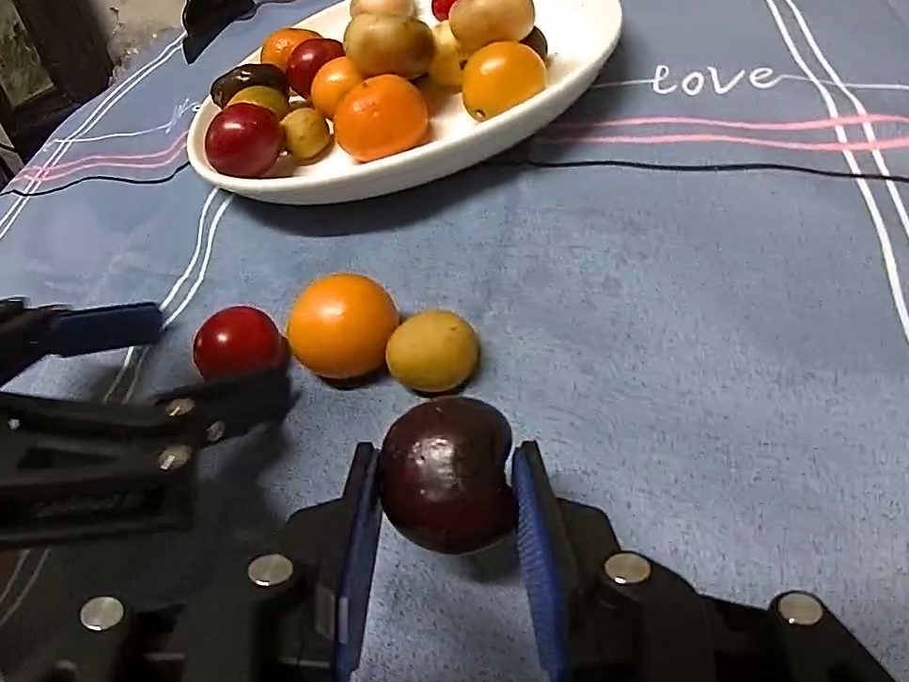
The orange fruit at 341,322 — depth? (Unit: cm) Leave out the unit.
17.6
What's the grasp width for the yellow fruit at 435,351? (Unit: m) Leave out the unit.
0.026
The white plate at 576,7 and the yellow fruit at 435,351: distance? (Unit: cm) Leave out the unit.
24.6
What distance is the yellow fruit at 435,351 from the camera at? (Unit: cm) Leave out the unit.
17.0
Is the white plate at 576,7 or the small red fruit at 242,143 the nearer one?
small red fruit
